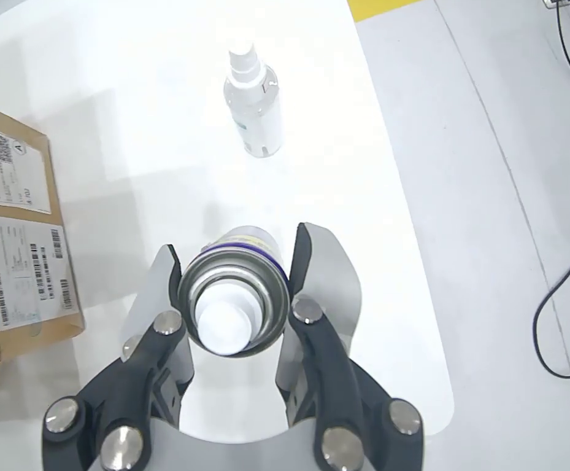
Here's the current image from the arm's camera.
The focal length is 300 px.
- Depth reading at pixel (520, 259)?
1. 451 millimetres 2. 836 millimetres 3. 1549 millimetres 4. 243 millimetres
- 2
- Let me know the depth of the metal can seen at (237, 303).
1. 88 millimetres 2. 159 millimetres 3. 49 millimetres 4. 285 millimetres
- 1
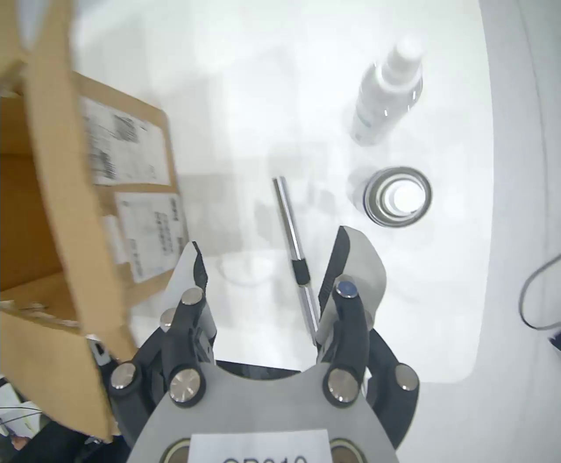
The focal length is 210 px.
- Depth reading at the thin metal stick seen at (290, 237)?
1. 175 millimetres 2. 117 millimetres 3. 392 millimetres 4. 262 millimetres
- 4
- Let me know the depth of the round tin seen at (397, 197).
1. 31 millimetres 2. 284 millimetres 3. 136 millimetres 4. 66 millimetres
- 3
